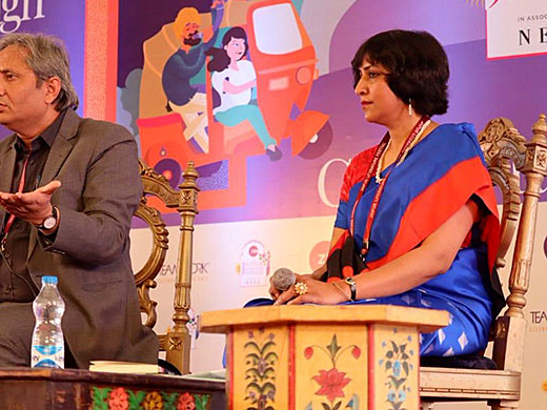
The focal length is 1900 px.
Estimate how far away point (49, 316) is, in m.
3.884
